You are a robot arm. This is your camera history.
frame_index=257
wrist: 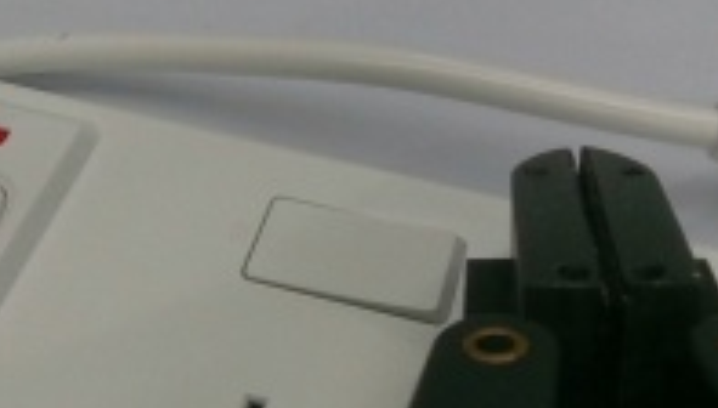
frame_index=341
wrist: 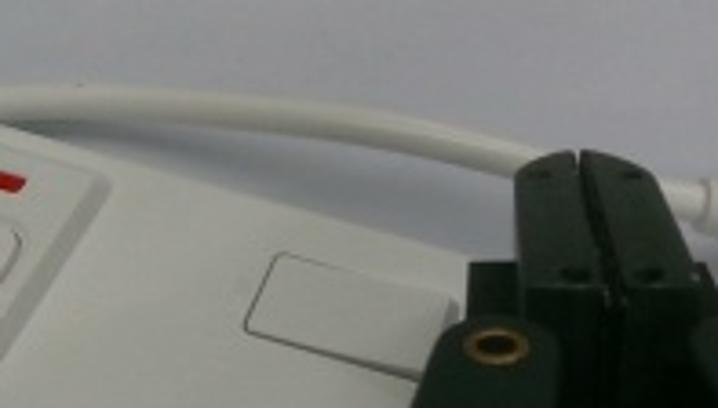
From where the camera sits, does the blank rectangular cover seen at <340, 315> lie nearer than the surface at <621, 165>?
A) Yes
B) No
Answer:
B
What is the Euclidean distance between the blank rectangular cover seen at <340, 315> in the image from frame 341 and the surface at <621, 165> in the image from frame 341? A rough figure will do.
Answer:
2 inches
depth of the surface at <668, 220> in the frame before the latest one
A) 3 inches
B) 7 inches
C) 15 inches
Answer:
A
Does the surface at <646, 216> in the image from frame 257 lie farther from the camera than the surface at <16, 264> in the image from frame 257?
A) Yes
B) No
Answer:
B
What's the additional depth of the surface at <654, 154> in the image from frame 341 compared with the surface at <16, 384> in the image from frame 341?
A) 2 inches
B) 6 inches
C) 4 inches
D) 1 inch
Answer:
A
